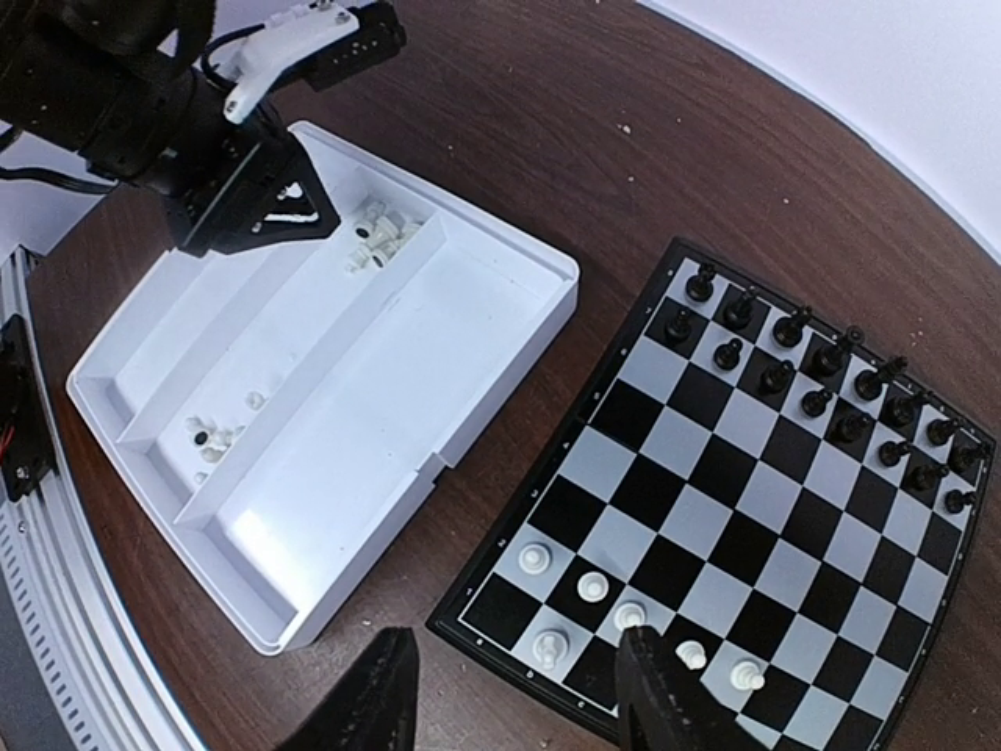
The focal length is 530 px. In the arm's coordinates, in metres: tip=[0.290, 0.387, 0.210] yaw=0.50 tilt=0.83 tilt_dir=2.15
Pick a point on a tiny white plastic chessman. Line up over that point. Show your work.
Tiny white plastic chessman: pixel (534, 559)
Spot straight below the gripper: (545, 614)
Error right in the picture ≈ -0.006 m
Error up in the picture ≈ 0.029 m
Picture right, in the arm's axes = (cos(yaw), sin(yaw)) = (cos(0.50), sin(0.50)) = (0.878, 0.479)
Picture up, in the arm's axes = (-sin(yaw), cos(yaw)) = (-0.479, 0.878)
Move = error right × picture right + error up × picture up = -0.006 × (0.878, 0.479) + 0.029 × (-0.479, 0.878) = (-0.019, 0.023) m
New position = tip + move = (0.290, 0.387) + (-0.019, 0.023) = (0.271, 0.410) m
Length of the move = √((-0.019)² + 0.023²) = 0.030 m
Already lined up (within 0.02 m)? 0.030 ≥ 0.02, so no
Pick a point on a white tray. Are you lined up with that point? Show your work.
White tray: pixel (387, 366)
Spot straight below the gripper: (545, 614)
Error right in the picture ≈ -0.095 m
Error up in the picture ≈ 0.148 m
Picture right, in the arm's axes = (cos(yaw), sin(yaw)) = (cos(0.50), sin(0.50)) = (0.878, 0.479)
Picture up, in the arm's axes = (-sin(yaw), cos(yaw)) = (-0.479, 0.878)
Move = error right × picture right + error up × picture up = -0.095 × (0.878, 0.479) + 0.148 × (-0.479, 0.878) = (-0.154, 0.084) m
New position = tip + move = (0.290, 0.387) + (-0.154, 0.084) = (0.136, 0.471) m
Length of the move = √((-0.154)² + 0.084²) = 0.175 m
Lined up (within 0.02 m)? 0.175 ≥ 0.02, so no
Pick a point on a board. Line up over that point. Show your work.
Board: pixel (767, 540)
Spot straight below the gripper: (545, 614)
Error right in the picture ≈ 0.123 m
Error up in the picture ≈ 0.030 m
Picture right, in the arm's axes = (cos(yaw), sin(yaw)) = (cos(0.50), sin(0.50)) = (0.878, 0.479)
Picture up, in the arm's axes = (-sin(yaw), cos(yaw)) = (-0.479, 0.878)
Move = error right × picture right + error up × picture up = 0.123 × (0.878, 0.479) + 0.030 × (-0.479, 0.878) = (0.094, 0.085) m
New position = tip + move = (0.290, 0.387) + (0.094, 0.085) = (0.384, 0.472) m
Length of the move = √(0.094² + 0.085²) = 0.127 m
Already lined up (within 0.02 m)? 0.127 ≥ 0.02, so no
